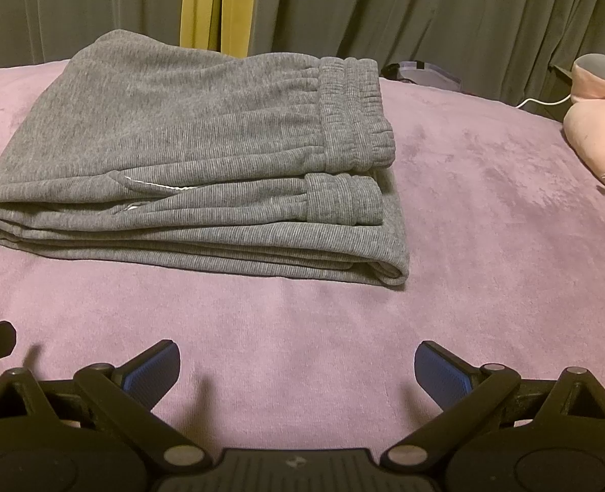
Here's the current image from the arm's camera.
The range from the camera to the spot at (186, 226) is 0.231 m.
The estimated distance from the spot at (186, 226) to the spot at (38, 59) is 1.502 m.
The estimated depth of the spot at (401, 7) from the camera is 1.097 m.
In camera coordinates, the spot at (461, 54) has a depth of 1.204 m.
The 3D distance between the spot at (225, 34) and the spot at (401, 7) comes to 0.617 m.
